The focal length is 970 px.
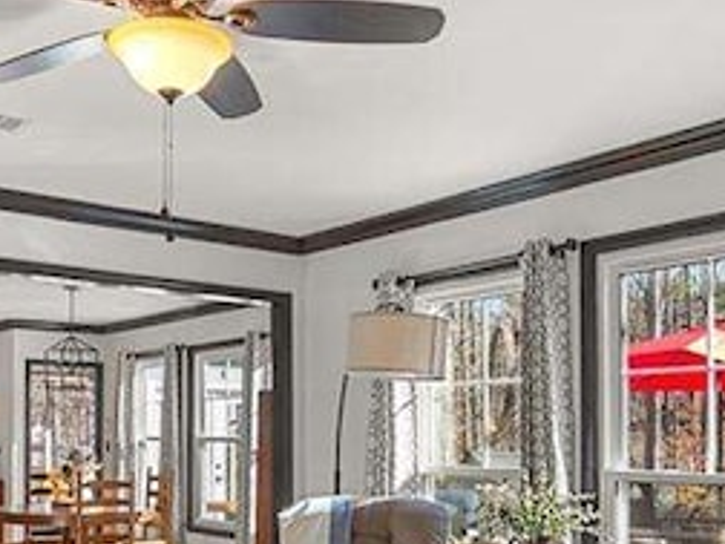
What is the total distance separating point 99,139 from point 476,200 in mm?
1900

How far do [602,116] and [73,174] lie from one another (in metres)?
2.31

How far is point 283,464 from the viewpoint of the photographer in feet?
19.1

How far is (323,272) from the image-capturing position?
584cm

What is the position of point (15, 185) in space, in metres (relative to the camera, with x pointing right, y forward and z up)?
(-1.67, 4.61, 0.41)

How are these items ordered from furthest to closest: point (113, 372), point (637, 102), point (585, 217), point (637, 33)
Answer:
point (113, 372)
point (585, 217)
point (637, 102)
point (637, 33)

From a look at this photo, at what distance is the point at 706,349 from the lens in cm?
410

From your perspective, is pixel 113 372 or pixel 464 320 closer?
pixel 464 320

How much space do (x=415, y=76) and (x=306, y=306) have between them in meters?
2.69

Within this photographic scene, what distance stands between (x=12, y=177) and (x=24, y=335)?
205 inches

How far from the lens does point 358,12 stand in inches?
89.8

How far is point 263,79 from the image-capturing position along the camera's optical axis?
342cm

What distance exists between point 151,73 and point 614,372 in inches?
109

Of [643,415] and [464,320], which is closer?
[643,415]

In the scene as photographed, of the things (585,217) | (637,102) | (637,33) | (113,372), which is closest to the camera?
(637,33)

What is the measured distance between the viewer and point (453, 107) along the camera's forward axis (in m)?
3.76

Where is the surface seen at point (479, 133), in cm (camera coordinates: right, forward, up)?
(46, 407, 54)

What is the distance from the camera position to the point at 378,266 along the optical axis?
547 cm

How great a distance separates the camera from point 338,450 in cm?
543

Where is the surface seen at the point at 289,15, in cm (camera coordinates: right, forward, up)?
(-17, 230, 57)

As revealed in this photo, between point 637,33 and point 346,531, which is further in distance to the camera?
point 346,531

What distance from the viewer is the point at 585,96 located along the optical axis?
3681 mm

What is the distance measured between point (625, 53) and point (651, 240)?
1.15m
